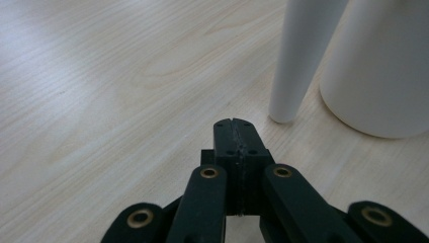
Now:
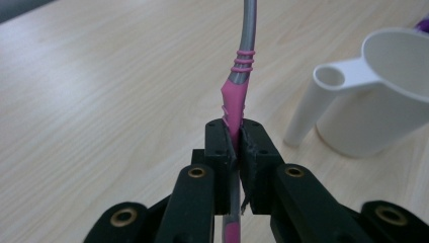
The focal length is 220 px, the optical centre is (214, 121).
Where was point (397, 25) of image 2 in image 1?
out of view
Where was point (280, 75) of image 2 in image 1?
[267, 31]
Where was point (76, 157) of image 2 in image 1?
out of view
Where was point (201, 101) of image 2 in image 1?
[150, 68]
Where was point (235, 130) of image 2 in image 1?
moved
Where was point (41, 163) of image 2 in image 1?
out of view
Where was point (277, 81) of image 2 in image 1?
[262, 38]
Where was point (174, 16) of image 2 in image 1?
out of view
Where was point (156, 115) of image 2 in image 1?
[82, 88]
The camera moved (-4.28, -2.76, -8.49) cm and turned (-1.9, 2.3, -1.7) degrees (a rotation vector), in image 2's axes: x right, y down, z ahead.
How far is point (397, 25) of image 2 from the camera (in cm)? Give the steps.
Same point in image 1: out of view, so can't triangulate
Depth ≈ 34.2 cm
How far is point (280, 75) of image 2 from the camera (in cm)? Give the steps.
Same point in image 1: (267, 31)
Lens distortion: small
With the camera's turn undone = (267, 31) rotated by (1.9, -2.3, 1.7) degrees = (261, 25)
Parallax in y = 25 − 75 = -50 px
Pixels from centre = 25 − 121 = -96 px
Depth = (focal length × move down − pixels from centre × move ahead) / parallax = (220 × (-2.76) − (-96) × (-8.49)) / (-50) = (-607.2 − 815.04) / (-50) = -1422.24 / (-50) = 28.4 cm
